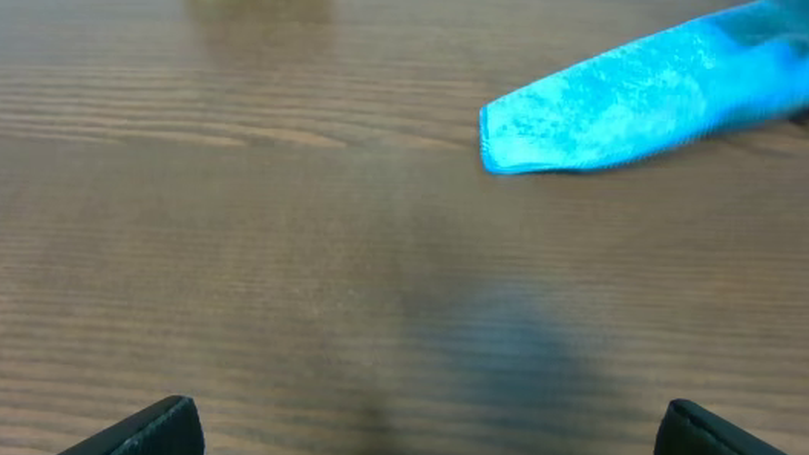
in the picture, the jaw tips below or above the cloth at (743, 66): below
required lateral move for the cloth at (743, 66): right
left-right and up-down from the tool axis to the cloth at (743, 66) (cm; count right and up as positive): [18.8, 4.1]
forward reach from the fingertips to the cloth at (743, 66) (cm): 23.8
